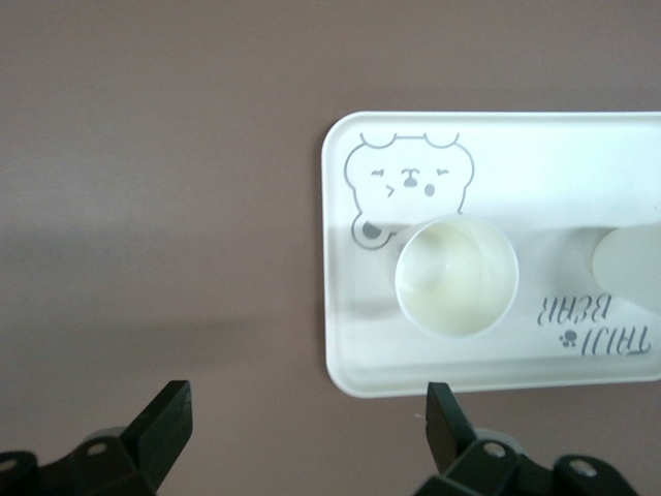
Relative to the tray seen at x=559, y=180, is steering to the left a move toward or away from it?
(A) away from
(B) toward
A
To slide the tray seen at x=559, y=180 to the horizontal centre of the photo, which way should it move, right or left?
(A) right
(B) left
B
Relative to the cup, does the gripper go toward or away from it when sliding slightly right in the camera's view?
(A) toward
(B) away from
A
